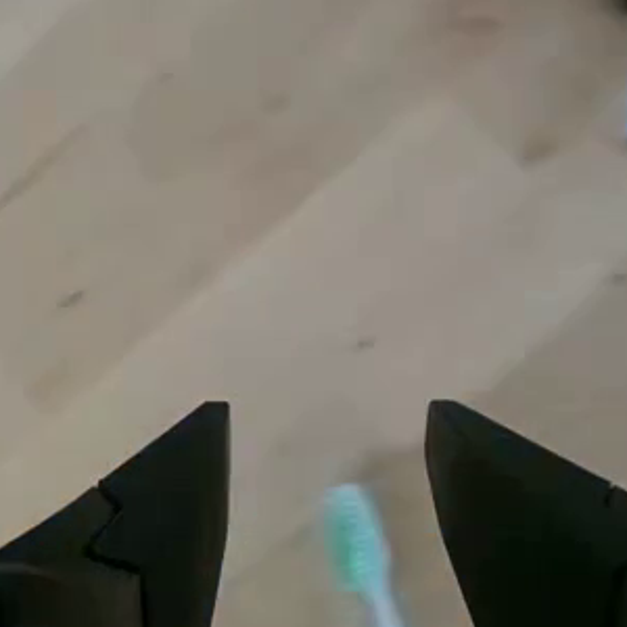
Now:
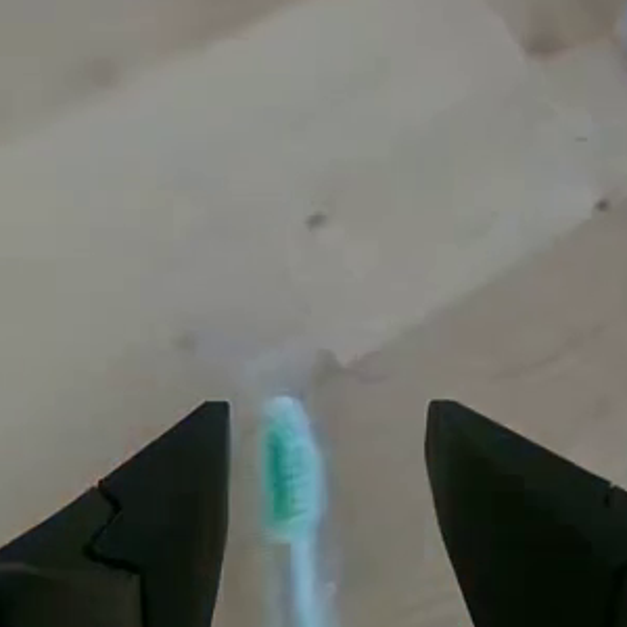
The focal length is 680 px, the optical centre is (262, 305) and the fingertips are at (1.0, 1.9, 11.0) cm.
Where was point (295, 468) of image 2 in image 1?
[358, 538]
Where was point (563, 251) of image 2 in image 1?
[578, 326]
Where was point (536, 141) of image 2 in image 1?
[540, 236]
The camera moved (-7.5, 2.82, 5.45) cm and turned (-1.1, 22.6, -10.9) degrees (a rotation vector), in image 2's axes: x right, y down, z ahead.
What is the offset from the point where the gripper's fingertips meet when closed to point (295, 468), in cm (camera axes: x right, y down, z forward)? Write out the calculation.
Match in image 1: (358, 538)
Lens distortion: small
With the camera's turn undone = (358, 538) rotated by (1.1, -22.6, 10.9) degrees = (40, 520)
Disparity in x = 40 − 295 = -255 px
Pixels from centre = 40 − 262 = -222 px
Depth = (focal length × move right − pixels from centre × move ahead) ÷ disparity = (680 × (-7.5) − (-222) × 5.45) ÷ (-255) = (-5100 − (-1209.9)) ÷ (-255) = -3890.1 ÷ (-255) = 15.3 cm
Right of the camera = (x − centre x) × depth ÷ focal length = (295 − 262) × 15.3 ÷ 680 = 0.7 cm
Down from the camera = (y − centre y) × depth ÷ focal length = (468 − 305) × 15.3 ÷ 680 = 3.7 cm
From the fingertips = (right, down, depth) − fingertips = (0.7, 3.7, 15.3) − (1.0, 1.9, 11.0) = (-0.3, 1.8, 4.3) cm
Would the fingertips close on that exact spot? no
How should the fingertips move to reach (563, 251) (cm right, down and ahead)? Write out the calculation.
Match in image 1: (578, 326)
Lens distortion: small
With the camera's turn undone = (578, 326) rotated by (1.1, -22.6, 10.9) degrees = (284, 341)
Disparity in x = 284 − 563 = -279 px
Pixels from centre = 284 − 262 = 22 px
Depth = (focal length × move right − pixels from centre × move ahead) ÷ disparity = (680 × (-7.5) − 22 × 5.45) ÷ (-279) = (-5100 − 119.9) ÷ (-279) = -5219.9 ÷ (-279) = 18.7 cm
Right of the camera = (x − centre x) × depth ÷ focal length = (563 − 262) × 18.7 ÷ 680 = 8.3 cm
Down from the camera = (y − centre y) × depth ÷ focal length = (251 − 305) × 18.7 ÷ 680 = -1.5 cm
From the fingertips = (right, down, depth) − fingertips = (8.3, -1.5, 18.7) − (1.0, 1.9, 11.0) = (7.3, -3.4, 7.7) cm
Would the fingertips close on that exact spot? no
